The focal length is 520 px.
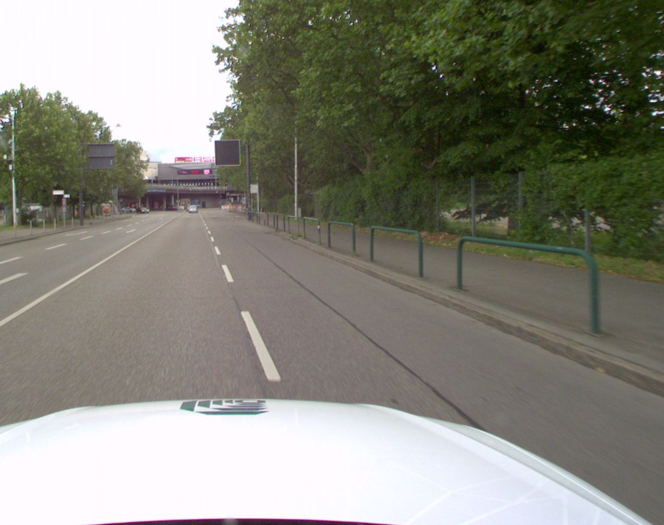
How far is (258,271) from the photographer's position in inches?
475

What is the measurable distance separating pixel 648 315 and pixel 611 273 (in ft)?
12.3

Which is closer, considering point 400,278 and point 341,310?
point 341,310

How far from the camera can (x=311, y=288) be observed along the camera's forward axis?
982 centimetres

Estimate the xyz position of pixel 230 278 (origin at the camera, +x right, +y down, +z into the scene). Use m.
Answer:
(-2.17, 0.35, 10.86)

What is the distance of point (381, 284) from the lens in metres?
10.5

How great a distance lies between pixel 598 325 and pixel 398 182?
17.2 metres

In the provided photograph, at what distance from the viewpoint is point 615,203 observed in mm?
12459

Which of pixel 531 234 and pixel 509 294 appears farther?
pixel 531 234

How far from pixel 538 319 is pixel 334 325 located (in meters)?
2.42

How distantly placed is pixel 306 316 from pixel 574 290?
14.3ft

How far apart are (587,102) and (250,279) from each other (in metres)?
12.8

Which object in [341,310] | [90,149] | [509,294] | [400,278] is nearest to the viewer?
[341,310]

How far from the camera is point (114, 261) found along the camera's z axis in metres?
13.8

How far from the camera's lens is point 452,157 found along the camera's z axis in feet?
54.0

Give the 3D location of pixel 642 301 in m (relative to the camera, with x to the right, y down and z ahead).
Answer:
(4.03, 0.44, 8.29)

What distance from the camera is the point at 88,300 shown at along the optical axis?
810cm

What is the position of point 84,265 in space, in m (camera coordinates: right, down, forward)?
(-6.66, 0.14, 13.11)

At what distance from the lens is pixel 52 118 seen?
121 feet

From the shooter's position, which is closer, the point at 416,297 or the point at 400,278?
the point at 416,297

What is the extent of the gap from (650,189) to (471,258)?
3650 mm

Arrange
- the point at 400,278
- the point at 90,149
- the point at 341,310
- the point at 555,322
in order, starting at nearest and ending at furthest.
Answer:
1. the point at 555,322
2. the point at 341,310
3. the point at 400,278
4. the point at 90,149

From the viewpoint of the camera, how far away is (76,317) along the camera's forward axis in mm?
6930
